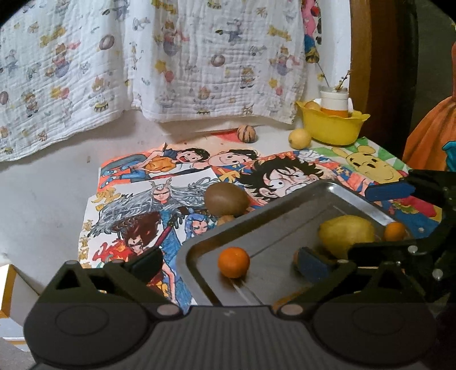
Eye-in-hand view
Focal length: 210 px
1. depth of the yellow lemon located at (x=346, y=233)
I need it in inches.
about 8 in
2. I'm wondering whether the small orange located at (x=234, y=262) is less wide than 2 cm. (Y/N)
N
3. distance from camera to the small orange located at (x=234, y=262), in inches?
about 8 in
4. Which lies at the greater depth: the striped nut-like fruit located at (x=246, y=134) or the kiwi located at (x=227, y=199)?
the striped nut-like fruit
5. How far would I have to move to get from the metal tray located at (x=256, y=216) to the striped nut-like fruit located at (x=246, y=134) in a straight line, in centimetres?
about 32 cm
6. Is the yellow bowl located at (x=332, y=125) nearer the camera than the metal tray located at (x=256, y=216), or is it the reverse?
the metal tray
